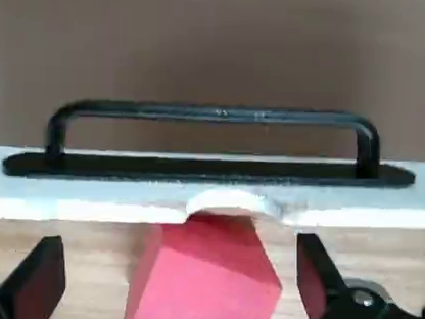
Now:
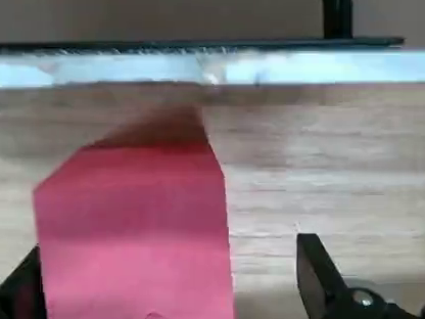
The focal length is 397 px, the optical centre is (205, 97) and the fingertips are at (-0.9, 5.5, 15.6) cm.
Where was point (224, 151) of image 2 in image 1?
[267, 234]
